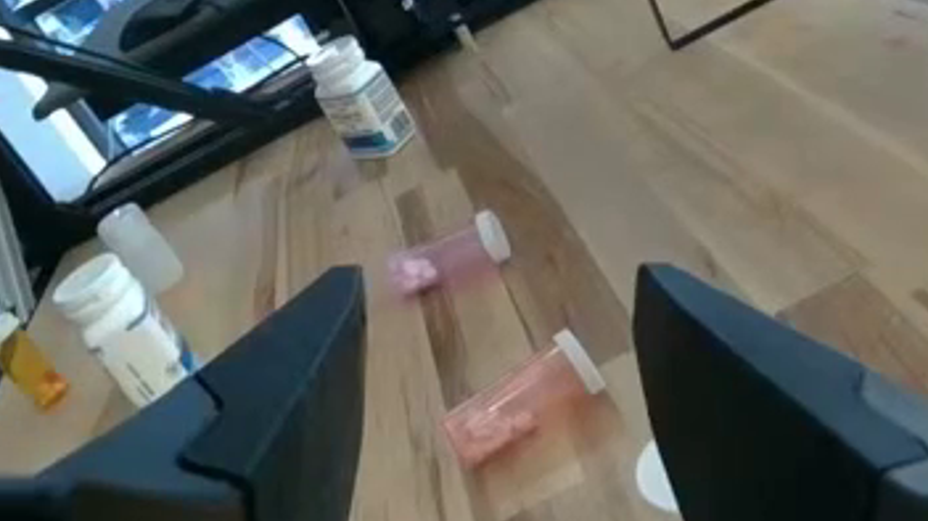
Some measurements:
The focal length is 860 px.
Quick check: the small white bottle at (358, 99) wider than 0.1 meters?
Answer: no
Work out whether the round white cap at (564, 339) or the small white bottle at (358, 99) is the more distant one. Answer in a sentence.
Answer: Of the pair the round white cap at (564, 339) and the small white bottle at (358, 99), the one farther out is the small white bottle.
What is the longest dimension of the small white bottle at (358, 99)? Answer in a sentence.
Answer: The maximum extent of the small white bottle at (358, 99) is roughly 0.087 meters.
